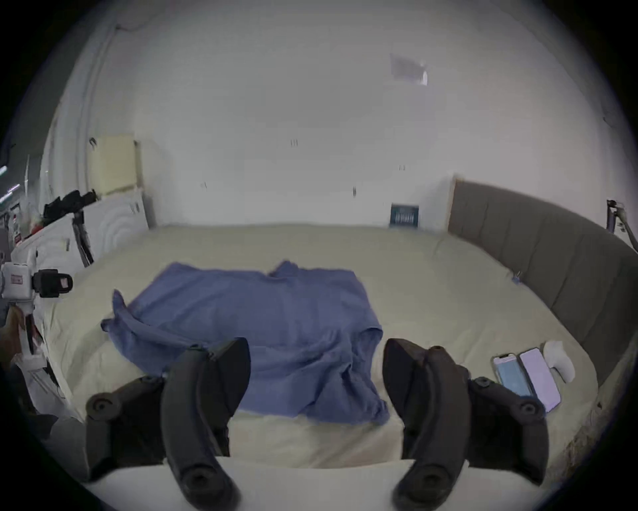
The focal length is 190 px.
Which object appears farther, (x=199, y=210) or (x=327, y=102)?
(x=199, y=210)

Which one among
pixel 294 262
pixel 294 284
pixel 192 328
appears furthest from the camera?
pixel 294 262

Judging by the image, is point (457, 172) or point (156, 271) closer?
point (156, 271)

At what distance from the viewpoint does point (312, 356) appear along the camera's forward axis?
285 millimetres

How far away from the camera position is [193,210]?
1169 millimetres

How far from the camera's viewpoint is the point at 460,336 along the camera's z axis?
298 millimetres

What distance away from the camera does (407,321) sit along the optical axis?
36.6 cm

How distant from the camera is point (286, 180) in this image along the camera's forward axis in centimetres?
103.6

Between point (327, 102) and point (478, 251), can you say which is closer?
point (478, 251)

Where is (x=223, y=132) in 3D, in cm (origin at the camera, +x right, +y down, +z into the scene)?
(-61.0, -79.0, 94.4)

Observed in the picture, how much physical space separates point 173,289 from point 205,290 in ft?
0.396

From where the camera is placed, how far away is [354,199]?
1023 millimetres

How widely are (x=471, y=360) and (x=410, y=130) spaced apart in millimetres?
1067

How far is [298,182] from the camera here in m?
1.033

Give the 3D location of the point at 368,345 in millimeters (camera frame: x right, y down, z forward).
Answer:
(88, 159, 308)

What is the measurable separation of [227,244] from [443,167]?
1.217m

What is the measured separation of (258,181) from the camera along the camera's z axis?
1059 millimetres

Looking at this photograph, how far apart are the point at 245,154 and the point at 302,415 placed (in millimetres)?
1238

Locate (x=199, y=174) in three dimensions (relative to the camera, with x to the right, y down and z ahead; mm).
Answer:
(-825, -564, 1064)

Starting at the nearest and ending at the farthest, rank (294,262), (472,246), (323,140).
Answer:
(294,262) → (472,246) → (323,140)

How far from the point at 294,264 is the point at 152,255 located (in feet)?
2.387

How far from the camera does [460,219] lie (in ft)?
3.004

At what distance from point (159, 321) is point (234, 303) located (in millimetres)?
200
